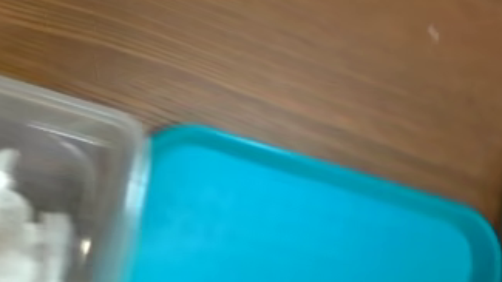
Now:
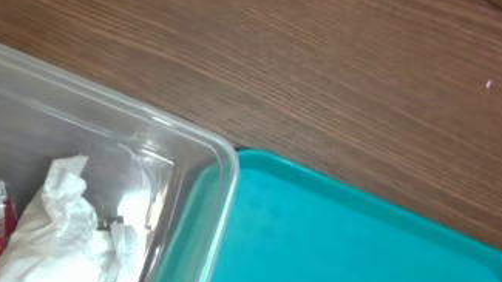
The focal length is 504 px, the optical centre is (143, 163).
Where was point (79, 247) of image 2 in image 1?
[8, 241]
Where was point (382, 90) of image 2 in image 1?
[321, 51]
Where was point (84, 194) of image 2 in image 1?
[14, 188]
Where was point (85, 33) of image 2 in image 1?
[5, 25]
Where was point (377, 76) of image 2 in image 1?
[315, 37]
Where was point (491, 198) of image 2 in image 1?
[449, 151]
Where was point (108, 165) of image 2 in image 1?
[43, 156]
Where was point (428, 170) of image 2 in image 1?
[378, 129]
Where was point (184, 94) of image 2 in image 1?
[113, 77]
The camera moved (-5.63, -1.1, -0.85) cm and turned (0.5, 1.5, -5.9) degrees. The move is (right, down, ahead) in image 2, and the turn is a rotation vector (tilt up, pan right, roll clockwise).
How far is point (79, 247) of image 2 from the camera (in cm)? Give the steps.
In image 1: (8, 241)
Lens distortion: small
With the camera's turn undone = (8, 241) rotated by (-0.5, -1.5, 5.9) degrees = (-14, 231)
Shift in x = -14 - 79 = -93 px
Pixels from centre = -14 - 143 = -157 px
Depth = (focal length × move right - pixels from centre × move ahead) / shift = (504 × (-5.63) - (-157) × (-0.85)) / (-93) = (-2837.52 - 133.45) / (-93) = -2970.97 / (-93) = 31.9 cm
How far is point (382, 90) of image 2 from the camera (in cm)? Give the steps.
In image 1: (321, 51)
Lens distortion: small
With the camera's turn undone = (321, 51) rotated by (-0.5, -1.5, 5.9) degrees = (316, 75)
Shift in x = 316 - 382 = -66 px
Pixels from centre = 316 - 143 = 173 px
Depth = (focal length × move right - pixels from centre × move ahead) / shift = (504 × (-5.63) - 173 × (-0.85)) / (-66) = (-2837.52 - (-147.05)) / (-66) = -2690.47 / (-66) = 40.8 cm
